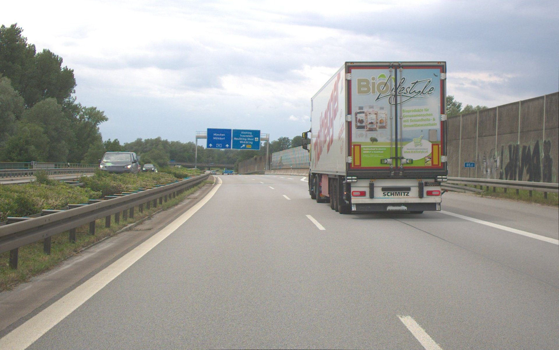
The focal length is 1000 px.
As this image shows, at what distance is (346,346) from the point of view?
27.0 feet

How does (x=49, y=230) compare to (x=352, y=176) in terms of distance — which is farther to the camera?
(x=352, y=176)

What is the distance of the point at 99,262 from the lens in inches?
591

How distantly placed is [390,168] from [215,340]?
53.9 feet

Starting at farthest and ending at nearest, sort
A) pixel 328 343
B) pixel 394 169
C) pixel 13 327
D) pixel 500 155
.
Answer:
pixel 500 155 > pixel 394 169 > pixel 13 327 > pixel 328 343

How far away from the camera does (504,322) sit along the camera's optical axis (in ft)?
30.5

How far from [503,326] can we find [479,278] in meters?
3.77

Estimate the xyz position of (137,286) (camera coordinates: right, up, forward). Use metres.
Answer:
(-1.70, -1.38, 12.09)

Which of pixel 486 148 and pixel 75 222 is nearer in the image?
pixel 75 222

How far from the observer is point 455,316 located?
9.59 meters

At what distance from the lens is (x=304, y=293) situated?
37.3 feet

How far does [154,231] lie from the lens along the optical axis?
841 inches

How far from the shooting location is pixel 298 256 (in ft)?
51.3

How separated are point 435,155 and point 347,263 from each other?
409 inches

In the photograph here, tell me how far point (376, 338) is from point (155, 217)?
59.6 feet

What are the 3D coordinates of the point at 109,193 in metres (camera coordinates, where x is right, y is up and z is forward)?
(-3.50, -0.46, 20.72)

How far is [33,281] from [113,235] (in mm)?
6945

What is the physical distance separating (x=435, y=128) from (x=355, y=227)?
150 inches

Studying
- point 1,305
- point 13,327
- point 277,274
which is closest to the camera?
point 13,327

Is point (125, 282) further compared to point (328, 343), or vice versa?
point (125, 282)

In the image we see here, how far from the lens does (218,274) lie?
13357 mm

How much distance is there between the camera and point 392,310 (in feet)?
33.3

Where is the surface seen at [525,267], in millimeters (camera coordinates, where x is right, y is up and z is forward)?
(3482, -1327, 13987)
